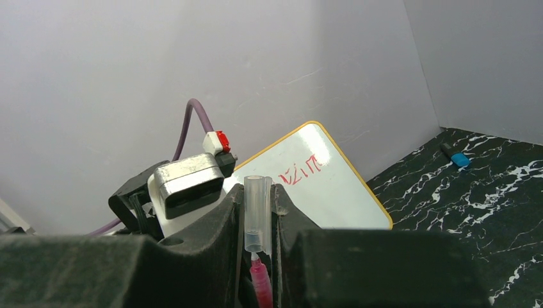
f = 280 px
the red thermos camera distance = Not in this picture.
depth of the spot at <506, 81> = 57.2 centimeters.
